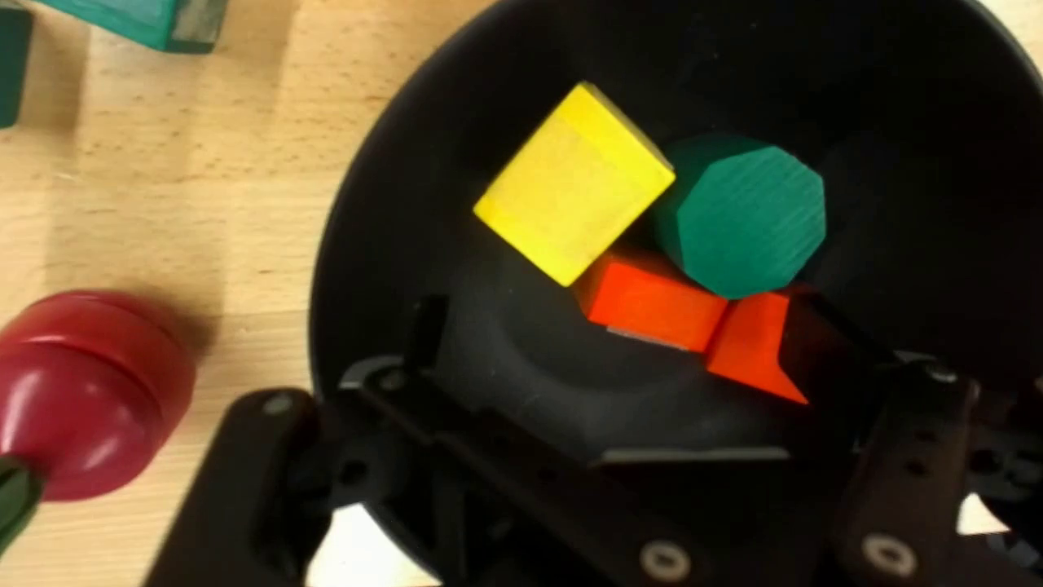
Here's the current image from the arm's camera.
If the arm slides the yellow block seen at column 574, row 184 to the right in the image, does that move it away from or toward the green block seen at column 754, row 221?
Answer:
Toward
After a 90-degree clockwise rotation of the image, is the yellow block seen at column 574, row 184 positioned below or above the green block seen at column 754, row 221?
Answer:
Above
